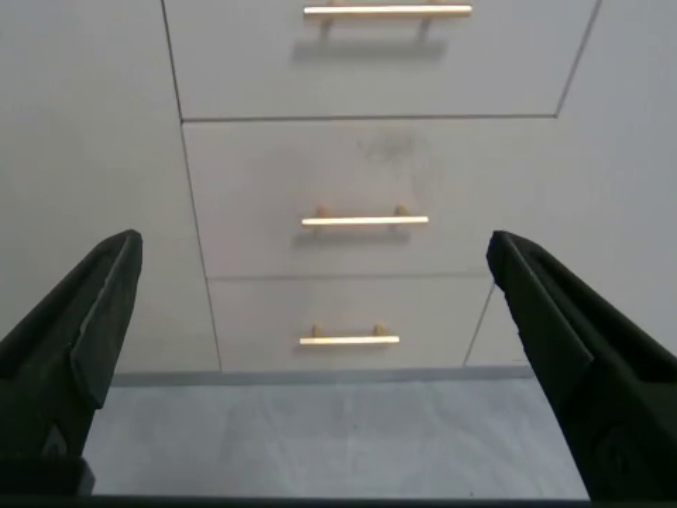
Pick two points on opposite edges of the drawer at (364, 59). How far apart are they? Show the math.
Actual size ≈ 42.0 cm
Endpoints: (174, 59), (574, 59)
Apparent size = 574 - 174 = 400 px
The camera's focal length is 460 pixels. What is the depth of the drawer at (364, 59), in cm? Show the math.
Distance from the camera = focal length · actual size / apparent size = 460 · 42.0 / 400 = 48.3 cm
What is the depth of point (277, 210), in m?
0.60
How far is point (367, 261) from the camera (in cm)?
66.2
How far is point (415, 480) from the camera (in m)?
0.73
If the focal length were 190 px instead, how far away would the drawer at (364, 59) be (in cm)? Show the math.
Distance from the camera = focal length · actual size / apparent size = 190 · 42.0 / 400 = 19.9 cm
